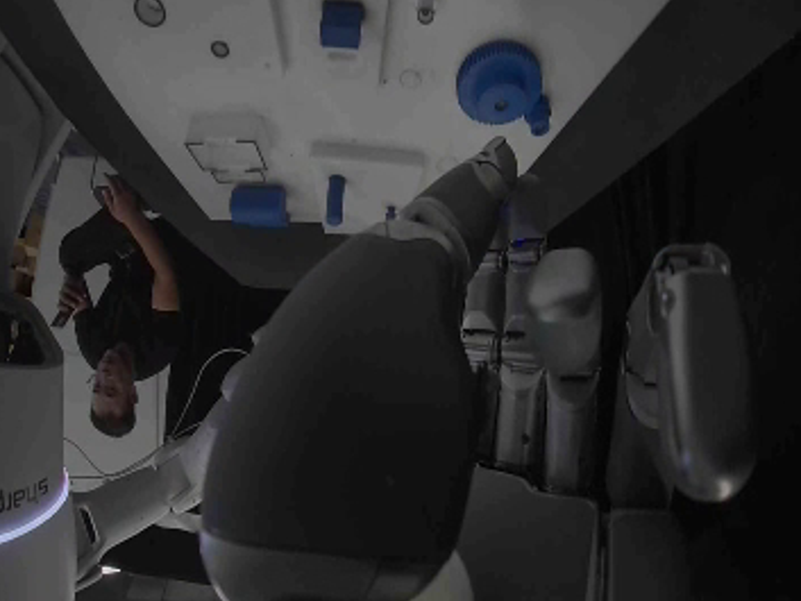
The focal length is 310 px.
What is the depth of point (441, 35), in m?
0.171
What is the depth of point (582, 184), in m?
0.330
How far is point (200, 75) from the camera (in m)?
0.163
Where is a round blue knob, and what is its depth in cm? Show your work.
Pixel: (495, 78)
Opposite edges: (502, 39), (502, 123)
Size in the image = 123 - 39 = 84 px
Actual size ≈ 4.9 cm
Depth = focal length × actual size / size in the image = 310 × 4.9 / 84 = 18.1 cm
